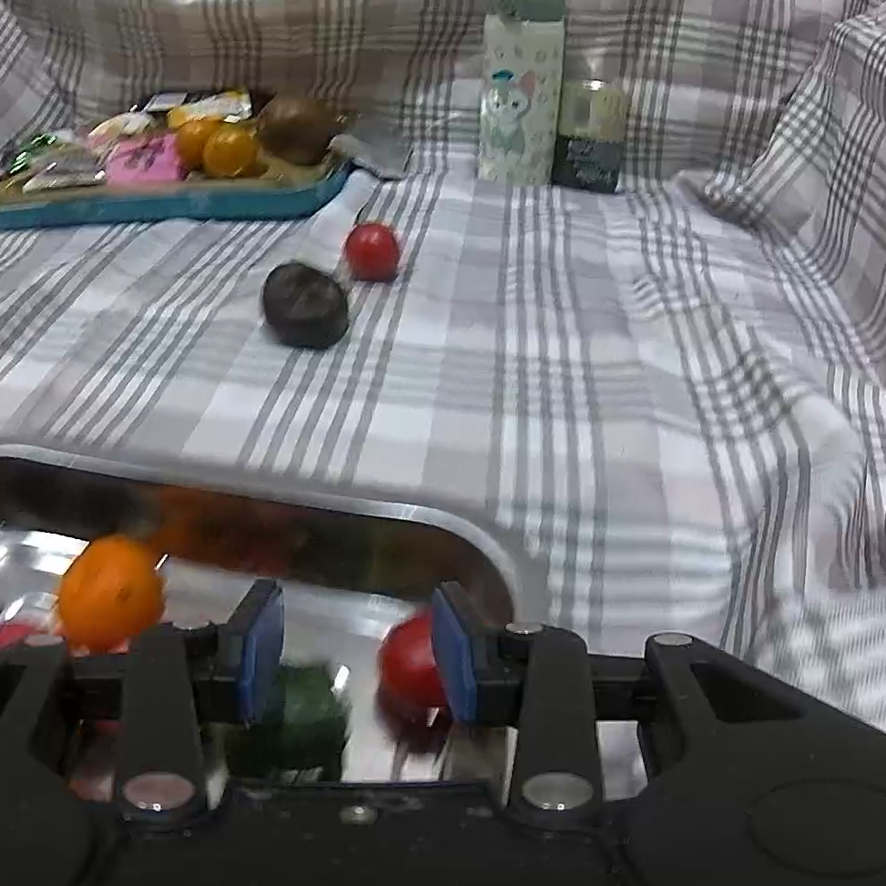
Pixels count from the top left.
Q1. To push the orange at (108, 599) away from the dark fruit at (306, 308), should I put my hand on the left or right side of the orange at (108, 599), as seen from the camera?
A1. Right.

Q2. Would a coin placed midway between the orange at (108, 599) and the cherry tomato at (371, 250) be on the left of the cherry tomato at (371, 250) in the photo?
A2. Yes.

